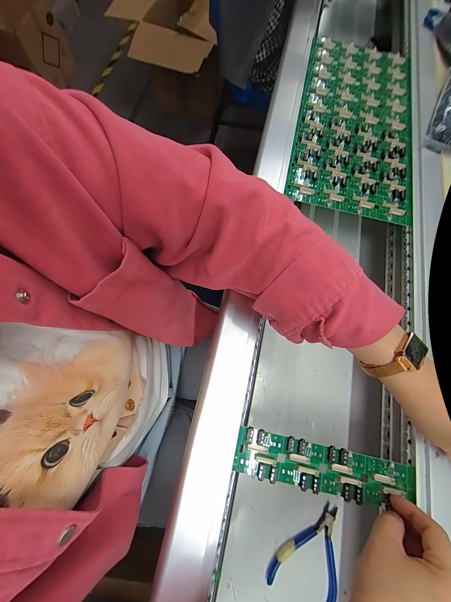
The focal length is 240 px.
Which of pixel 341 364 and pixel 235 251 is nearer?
pixel 235 251

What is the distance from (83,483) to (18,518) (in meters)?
0.05

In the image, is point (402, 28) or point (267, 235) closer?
point (267, 235)

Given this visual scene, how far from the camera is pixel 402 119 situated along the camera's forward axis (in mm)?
393

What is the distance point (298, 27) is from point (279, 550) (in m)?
0.98

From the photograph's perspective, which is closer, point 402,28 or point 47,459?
point 47,459

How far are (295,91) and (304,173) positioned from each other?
28.58 inches

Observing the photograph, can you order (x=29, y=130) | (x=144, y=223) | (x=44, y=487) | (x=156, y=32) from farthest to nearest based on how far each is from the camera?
(x=156, y=32)
(x=44, y=487)
(x=144, y=223)
(x=29, y=130)

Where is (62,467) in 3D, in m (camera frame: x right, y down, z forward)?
(-0.130, 0.132, 0.189)

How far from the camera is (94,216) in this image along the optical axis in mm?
144

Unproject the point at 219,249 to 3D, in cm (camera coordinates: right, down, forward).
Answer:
(-0.5, -4.2, 19.5)

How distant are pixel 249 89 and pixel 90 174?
3.239 feet

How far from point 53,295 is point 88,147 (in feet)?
0.31

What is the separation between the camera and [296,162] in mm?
356

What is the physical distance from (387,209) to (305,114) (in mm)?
207

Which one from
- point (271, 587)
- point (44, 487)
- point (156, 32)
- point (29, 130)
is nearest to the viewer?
point (29, 130)

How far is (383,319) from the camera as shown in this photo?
0.19m

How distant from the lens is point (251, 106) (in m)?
0.92

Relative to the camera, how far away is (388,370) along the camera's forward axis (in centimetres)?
19.2

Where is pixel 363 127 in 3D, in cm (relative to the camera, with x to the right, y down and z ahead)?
(22.3, -28.0, 38.3)

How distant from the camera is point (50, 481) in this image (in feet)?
0.60

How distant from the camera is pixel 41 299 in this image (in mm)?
150

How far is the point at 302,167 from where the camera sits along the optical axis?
1.156 feet
